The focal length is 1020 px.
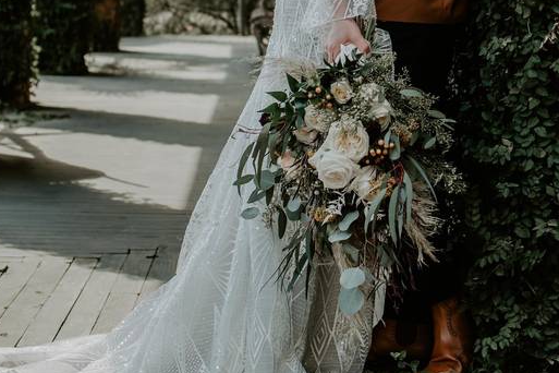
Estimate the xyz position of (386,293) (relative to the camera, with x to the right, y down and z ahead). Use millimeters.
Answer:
(293, 295, 2813)

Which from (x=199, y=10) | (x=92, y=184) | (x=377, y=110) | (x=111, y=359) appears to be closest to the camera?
(x=377, y=110)

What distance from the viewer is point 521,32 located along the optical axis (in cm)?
245

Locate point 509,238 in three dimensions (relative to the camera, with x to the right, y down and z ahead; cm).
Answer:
(57, 13, 253)

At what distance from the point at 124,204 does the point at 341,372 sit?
2.88 metres

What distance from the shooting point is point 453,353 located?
2742mm

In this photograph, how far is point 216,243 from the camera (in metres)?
2.75

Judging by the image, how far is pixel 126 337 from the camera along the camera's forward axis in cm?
291

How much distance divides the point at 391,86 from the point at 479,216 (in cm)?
41

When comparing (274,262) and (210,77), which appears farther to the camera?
(210,77)

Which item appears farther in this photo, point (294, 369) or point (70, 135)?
point (70, 135)

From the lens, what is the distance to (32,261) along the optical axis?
415cm

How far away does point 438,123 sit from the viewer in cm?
247

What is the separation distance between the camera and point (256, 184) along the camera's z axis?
8.29 ft

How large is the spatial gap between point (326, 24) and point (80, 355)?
3.86 feet

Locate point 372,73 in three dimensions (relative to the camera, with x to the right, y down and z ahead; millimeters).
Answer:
(219, -267, 2444)

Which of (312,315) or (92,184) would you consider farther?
(92,184)

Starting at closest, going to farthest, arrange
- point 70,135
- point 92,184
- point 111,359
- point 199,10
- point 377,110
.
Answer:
point 377,110, point 111,359, point 92,184, point 70,135, point 199,10

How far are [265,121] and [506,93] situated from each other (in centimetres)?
60

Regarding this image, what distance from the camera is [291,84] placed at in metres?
2.48

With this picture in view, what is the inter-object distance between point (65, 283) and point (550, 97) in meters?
2.10

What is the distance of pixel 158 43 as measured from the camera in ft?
55.2

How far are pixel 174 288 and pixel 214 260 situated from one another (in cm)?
15
